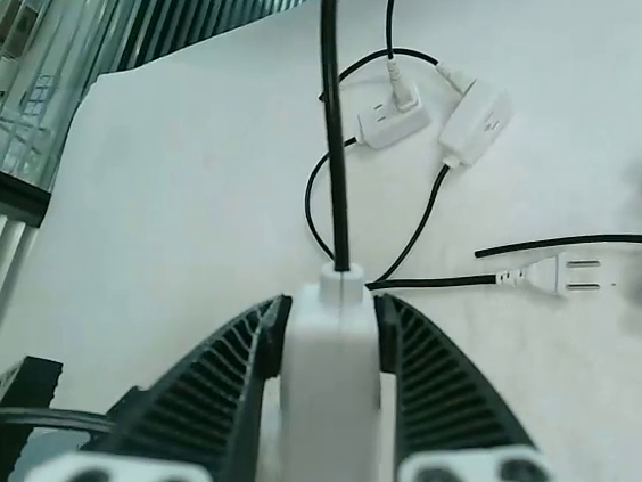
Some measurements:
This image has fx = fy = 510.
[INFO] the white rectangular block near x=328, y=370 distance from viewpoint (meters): 0.116
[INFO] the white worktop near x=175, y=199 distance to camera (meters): 0.537
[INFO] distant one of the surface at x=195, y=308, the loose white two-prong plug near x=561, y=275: surface at x=195, y=308
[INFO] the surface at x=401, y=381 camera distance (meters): 0.099
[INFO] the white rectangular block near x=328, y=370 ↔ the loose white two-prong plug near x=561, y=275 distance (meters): 0.210
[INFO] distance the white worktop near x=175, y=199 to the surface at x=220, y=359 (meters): 0.456
